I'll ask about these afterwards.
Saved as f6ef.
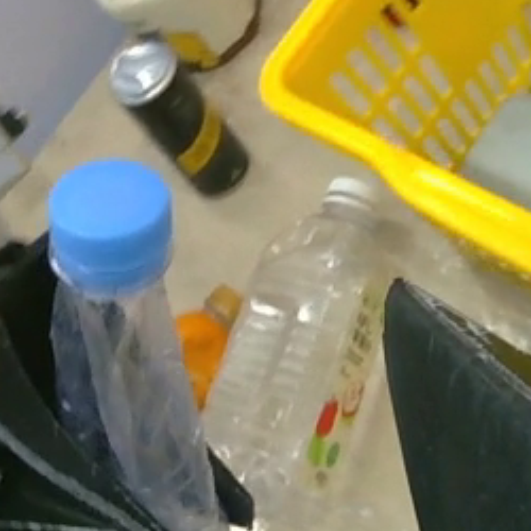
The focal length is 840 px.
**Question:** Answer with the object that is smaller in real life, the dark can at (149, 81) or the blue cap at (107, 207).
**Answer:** The blue cap.

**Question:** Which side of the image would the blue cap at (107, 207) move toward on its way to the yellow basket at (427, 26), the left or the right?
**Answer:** Right.

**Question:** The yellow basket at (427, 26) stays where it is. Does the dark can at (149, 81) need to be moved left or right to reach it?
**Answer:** Right.

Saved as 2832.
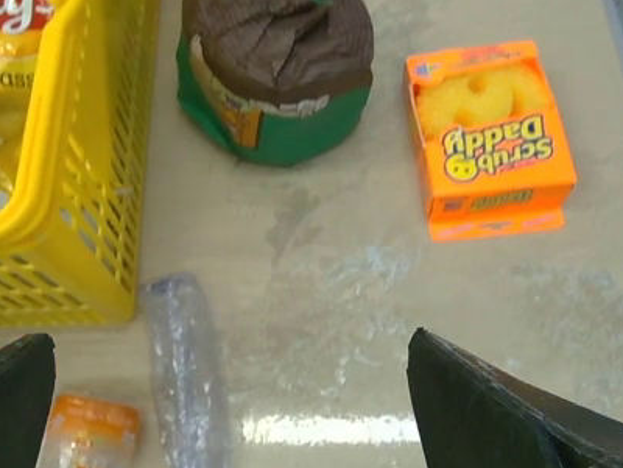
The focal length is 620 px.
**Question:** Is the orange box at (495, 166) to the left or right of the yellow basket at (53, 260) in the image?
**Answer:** Right.

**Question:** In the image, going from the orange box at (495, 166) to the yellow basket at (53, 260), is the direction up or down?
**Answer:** Down.

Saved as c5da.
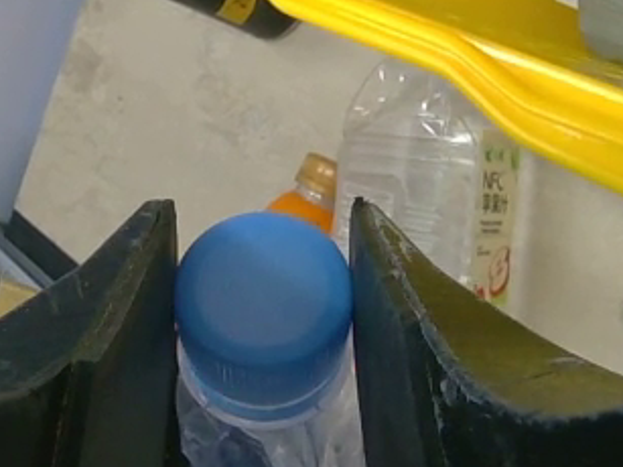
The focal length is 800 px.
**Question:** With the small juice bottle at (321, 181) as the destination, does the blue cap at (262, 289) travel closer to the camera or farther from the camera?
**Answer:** Farther.

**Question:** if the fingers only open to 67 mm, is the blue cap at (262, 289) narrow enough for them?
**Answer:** Yes.

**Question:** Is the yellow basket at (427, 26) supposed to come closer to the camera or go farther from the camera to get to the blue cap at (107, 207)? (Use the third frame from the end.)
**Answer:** Closer.

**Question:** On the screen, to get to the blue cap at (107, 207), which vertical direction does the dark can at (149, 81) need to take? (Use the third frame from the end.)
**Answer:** Down.

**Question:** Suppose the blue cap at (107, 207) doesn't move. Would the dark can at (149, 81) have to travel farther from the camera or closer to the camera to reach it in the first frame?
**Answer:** Closer.

